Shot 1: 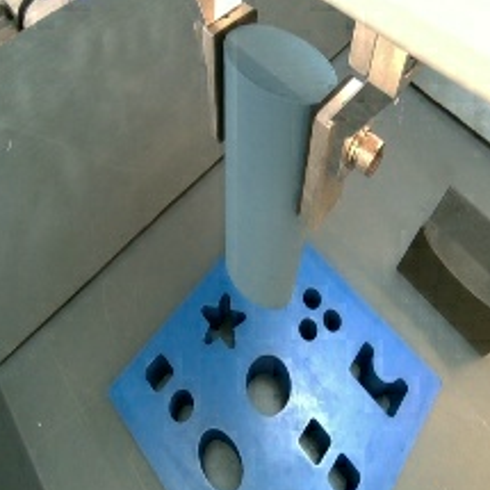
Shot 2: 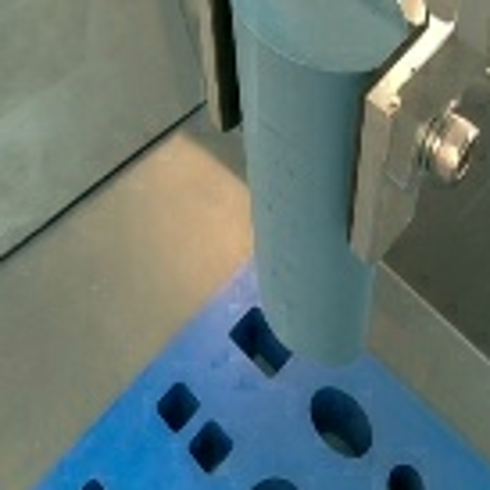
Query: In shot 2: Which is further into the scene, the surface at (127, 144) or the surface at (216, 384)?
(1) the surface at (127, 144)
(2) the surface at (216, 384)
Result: (1)
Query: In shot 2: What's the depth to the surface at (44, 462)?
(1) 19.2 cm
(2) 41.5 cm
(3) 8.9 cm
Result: (2)
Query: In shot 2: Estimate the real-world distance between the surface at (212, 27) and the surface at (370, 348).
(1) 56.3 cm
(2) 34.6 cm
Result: (2)
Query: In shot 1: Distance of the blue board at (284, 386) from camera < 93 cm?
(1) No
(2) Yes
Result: (2)
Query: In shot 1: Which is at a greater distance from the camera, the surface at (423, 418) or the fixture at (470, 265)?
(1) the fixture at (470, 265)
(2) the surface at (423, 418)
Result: (1)
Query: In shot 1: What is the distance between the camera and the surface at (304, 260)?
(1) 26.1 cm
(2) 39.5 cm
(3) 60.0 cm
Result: (2)
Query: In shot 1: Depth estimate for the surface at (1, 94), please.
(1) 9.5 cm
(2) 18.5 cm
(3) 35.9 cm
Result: (3)
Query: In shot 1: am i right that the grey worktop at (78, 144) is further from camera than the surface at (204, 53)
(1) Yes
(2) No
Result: (1)
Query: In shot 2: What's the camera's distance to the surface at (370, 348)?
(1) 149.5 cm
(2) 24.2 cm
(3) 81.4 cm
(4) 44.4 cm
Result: (4)
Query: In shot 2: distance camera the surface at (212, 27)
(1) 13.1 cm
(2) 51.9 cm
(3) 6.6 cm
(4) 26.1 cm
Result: (1)
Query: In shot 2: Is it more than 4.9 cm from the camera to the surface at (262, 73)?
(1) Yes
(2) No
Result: (1)
